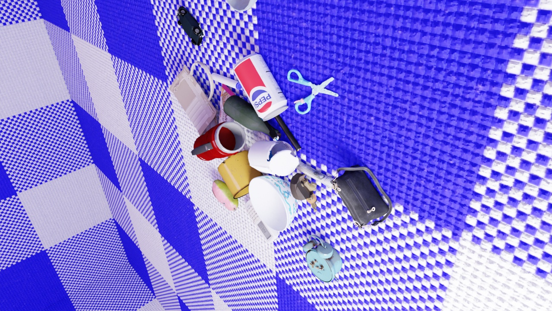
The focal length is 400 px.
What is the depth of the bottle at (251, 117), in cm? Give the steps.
Endpoints: (225, 100), (279, 137)
True span ≈ 15.6 cm
Span in the image = √((279 - 225)² + (137 - 100)²) = 65 px
Distance = focal length × true span / span in the image = 400 × 15.6 / 65 = 96.0 cm
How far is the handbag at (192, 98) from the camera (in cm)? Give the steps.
Endpoints: (182, 69), (214, 117)
True span ≈ 15.8 cm
Span in the image = √((214 - 182)² + (117 - 69)²) = 58 px
Distance = focal length × true span / span in the image = 400 × 15.8 / 58 = 109.0 cm
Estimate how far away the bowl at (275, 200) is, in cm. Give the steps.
Endpoints: (274, 176), (274, 230)
True span ≈ 13.3 cm
Span in the image = 230 - 176 = 54 px
Distance = focal length × true span / span in the image = 400 × 13.3 / 54 = 98.5 cm
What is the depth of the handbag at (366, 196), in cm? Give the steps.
Endpoints: (340, 167), (375, 225)
True span ≈ 12.7 cm
Span in the image = √((375 - 340)² + (225 - 167)²) = 68 px
Distance = focal length × true span / span in the image = 400 × 12.7 / 68 = 74.7 cm
